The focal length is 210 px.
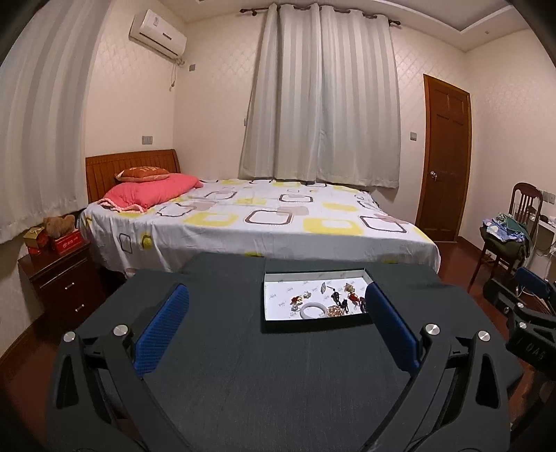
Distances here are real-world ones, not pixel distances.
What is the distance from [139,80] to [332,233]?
2.162 metres

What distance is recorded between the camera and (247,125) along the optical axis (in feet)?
6.700

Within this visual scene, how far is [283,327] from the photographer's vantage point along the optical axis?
44.8 cm

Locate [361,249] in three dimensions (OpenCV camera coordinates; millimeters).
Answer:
(334, 98, 809)

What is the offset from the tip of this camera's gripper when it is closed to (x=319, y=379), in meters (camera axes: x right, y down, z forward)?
(0.078, 0.255, 0.188)

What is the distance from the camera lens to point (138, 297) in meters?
0.505

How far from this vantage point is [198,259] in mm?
782

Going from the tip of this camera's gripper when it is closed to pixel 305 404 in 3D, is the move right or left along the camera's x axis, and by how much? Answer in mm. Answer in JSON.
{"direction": "right", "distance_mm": 48}

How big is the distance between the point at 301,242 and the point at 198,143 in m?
1.948

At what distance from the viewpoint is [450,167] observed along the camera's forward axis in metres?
1.907

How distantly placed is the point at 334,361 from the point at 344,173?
6.357 feet

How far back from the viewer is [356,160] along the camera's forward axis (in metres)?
1.988

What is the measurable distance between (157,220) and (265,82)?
5.759 feet

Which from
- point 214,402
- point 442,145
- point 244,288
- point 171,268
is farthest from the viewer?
point 442,145

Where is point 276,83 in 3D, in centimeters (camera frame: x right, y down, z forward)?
(-1.2, -145.5, 186.9)

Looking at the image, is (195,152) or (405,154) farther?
(195,152)

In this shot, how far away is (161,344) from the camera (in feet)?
0.260

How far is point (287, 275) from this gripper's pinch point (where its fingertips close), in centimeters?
52.2

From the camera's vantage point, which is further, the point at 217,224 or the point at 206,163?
the point at 206,163

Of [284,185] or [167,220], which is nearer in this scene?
[167,220]

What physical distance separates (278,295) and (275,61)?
226.2 cm

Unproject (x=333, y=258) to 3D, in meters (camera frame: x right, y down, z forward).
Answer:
(0.222, 0.133, 0.823)

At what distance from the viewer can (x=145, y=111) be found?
5.304ft

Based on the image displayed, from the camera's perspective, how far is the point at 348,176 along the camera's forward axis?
203.8cm

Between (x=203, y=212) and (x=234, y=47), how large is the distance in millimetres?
2081

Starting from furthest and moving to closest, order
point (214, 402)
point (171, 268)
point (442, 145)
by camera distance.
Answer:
point (442, 145) > point (171, 268) > point (214, 402)

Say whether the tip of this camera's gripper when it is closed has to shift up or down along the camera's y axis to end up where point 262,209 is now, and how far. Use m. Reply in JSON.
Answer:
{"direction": "up", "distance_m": 0.118}
